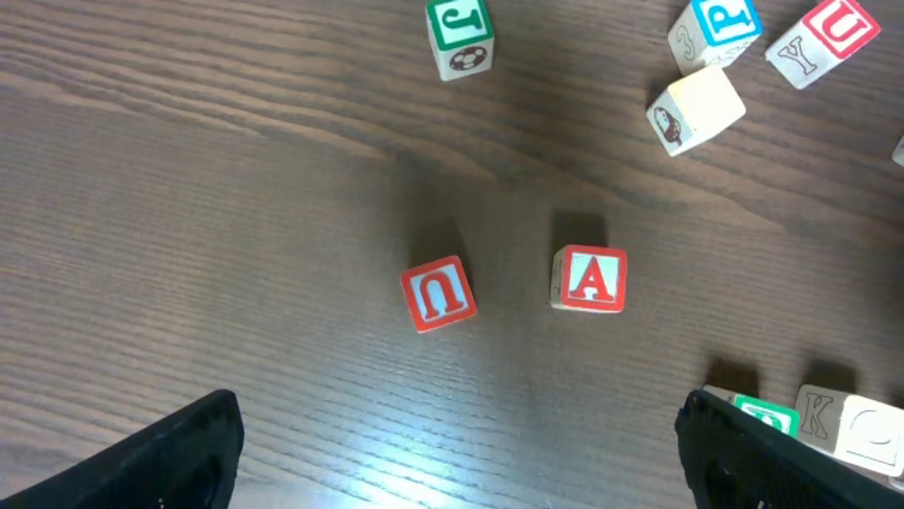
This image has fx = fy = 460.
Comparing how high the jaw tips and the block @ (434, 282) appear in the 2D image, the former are lower.
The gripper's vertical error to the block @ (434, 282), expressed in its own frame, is 35 mm down.
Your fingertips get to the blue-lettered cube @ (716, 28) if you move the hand 134 mm right, 74 mm up and 189 mm forward.
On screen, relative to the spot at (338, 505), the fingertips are higher.
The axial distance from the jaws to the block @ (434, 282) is 120 mm.
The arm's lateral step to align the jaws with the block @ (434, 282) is 9 mm left.
